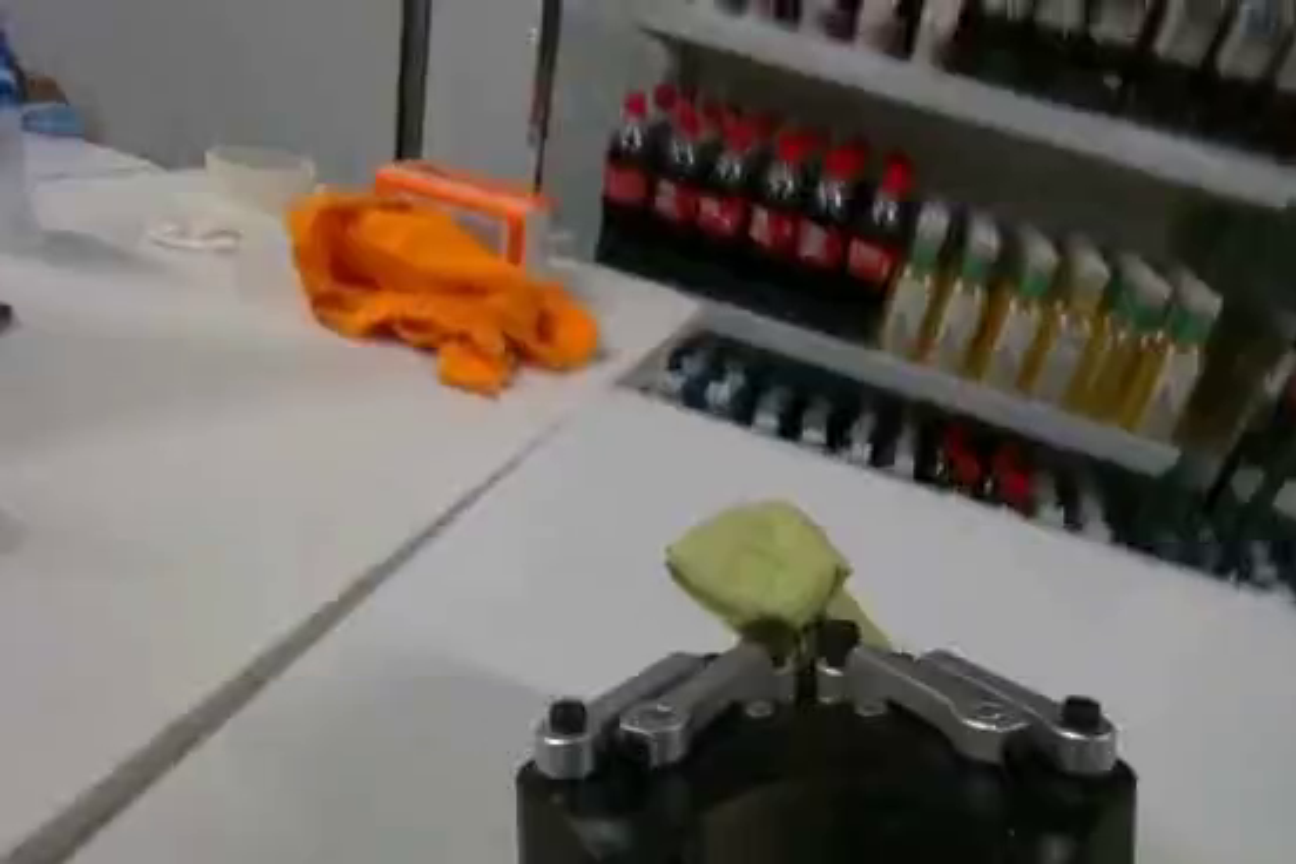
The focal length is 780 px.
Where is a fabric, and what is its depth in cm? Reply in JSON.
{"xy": [405, 280], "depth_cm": 61.7}
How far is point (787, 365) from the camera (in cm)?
131.6
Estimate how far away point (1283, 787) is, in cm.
38.9
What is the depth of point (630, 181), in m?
1.075
